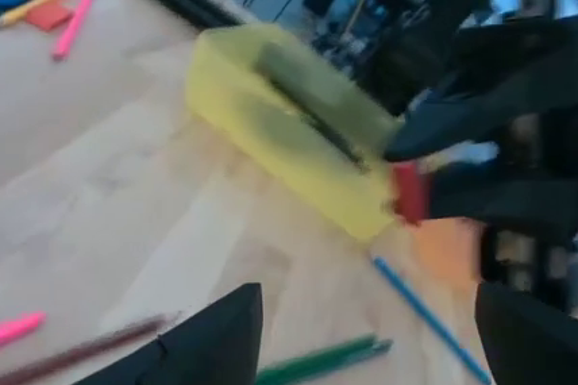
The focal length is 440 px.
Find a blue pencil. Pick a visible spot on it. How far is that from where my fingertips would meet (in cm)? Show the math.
Where the fingertips would meet: at (373, 304), depth ~ 11.0 cm
Blue pencil: at (390, 276), depth ~ 43.2 cm
Ahead = object depth - fingertip depth = 43.2 - 11.0 = 32.2 cm
Right of the fingertips ~ 4.7 cm
Down from the fingertips ~ 2.8 cm
Straight-line distance = sqrt(ahead**2 + right**2 + down**2) = sqrt(32.2**2 + 4.7**2 + 2.8**2) = 32.7 cm
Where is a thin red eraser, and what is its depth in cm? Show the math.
Pixel: (412, 196)
Edge pixels: (408, 162), (412, 223)
Span in the image = sqrt((412 - 408)**2 + (223 - 162)**2) = 61 px
Physical span ~ 2.2 cm
Depth = focal length * physical span / span in the image = 440 * 2.2 / 61 = 15.9 cm
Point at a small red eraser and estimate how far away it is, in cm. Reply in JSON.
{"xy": [49, 15], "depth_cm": 38.7}
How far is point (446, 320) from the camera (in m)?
0.442
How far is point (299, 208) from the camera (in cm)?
42.3
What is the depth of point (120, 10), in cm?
47.3
